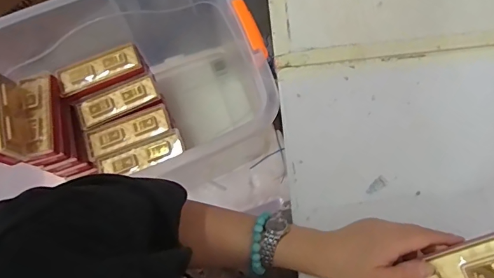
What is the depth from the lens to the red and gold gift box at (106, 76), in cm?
83.7
